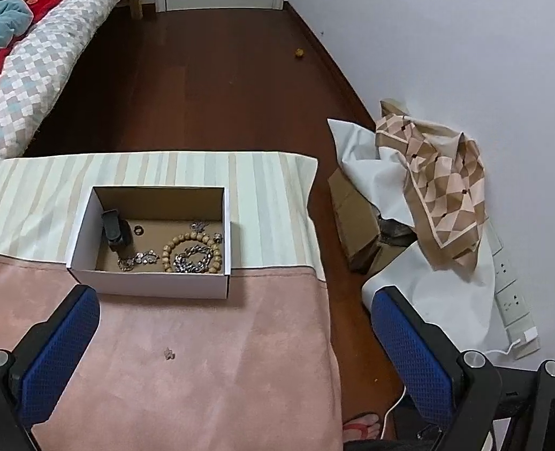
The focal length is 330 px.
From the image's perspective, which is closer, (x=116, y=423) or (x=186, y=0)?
(x=116, y=423)

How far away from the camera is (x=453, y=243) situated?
68.7 centimetres

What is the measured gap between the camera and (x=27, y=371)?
0.187ft

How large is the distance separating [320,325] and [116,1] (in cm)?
150.8

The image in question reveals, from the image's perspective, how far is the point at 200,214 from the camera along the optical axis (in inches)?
17.11

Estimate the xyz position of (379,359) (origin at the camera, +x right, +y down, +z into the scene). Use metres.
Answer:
(0.279, 0.358, 0.803)

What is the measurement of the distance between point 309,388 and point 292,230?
0.701ft

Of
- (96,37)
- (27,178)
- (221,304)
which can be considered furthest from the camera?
(96,37)

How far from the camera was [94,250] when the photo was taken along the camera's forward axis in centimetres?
38.0

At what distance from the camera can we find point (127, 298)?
369 millimetres

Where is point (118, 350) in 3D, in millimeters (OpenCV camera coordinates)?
(-179, 149, 331)

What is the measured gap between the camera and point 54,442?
248mm

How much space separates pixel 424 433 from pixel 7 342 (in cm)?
90.6

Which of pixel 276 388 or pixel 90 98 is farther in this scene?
pixel 90 98

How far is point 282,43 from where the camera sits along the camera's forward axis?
1.727 m

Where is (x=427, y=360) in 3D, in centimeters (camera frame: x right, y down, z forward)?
(4.1, 3.7, 7.7)

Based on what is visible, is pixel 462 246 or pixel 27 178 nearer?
pixel 27 178

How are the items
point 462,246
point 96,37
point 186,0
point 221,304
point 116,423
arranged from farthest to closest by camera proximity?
1. point 186,0
2. point 96,37
3. point 462,246
4. point 221,304
5. point 116,423

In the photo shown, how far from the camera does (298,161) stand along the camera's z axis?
1.841ft

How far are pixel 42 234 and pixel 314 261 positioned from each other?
393 millimetres

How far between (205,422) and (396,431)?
619 mm

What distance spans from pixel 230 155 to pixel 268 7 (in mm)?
2125

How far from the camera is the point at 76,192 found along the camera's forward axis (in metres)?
0.432
